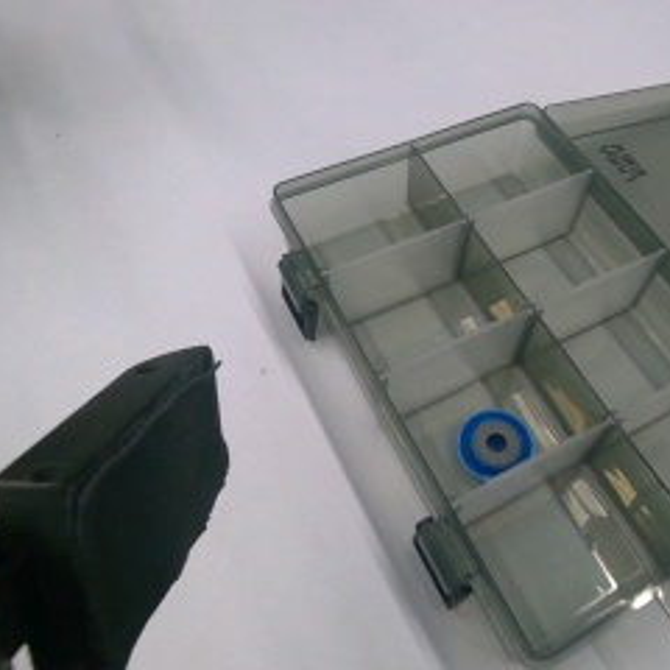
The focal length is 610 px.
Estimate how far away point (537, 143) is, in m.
0.291
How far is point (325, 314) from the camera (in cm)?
23.9
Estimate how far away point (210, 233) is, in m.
0.285
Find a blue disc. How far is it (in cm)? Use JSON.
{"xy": [495, 448], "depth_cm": 23.2}
